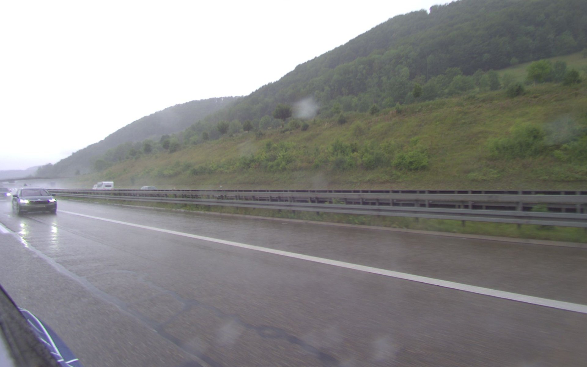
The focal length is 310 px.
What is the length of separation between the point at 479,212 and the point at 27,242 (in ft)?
41.2

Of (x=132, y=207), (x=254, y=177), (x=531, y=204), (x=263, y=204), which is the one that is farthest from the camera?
(x=254, y=177)

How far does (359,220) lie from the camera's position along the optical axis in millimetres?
10808

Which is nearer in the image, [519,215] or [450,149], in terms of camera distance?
[519,215]

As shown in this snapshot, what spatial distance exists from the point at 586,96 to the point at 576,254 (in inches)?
1649

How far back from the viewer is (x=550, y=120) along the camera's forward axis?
111 feet

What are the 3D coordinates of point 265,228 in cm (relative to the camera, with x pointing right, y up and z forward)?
(-108, -207, 1410)

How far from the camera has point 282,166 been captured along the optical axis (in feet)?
161

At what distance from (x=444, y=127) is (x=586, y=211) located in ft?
125

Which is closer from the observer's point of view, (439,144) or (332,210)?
(332,210)

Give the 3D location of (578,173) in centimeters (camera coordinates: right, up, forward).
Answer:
(2275, 70, 2393)

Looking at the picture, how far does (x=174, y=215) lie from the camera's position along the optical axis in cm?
1978

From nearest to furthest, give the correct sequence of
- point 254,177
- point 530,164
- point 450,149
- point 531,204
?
point 531,204
point 530,164
point 450,149
point 254,177

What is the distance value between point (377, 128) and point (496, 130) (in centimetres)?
1831

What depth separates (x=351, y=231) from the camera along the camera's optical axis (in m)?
11.1

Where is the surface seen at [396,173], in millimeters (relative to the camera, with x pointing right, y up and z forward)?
(11823, 978, 33682)

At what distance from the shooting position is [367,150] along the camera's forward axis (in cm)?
4123

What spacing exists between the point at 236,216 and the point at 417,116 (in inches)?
1743

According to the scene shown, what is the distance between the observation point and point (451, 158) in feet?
109

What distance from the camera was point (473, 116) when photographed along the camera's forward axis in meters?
42.7

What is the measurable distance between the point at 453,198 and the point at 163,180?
7654cm

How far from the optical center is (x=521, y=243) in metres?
7.75

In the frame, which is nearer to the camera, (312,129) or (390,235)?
(390,235)
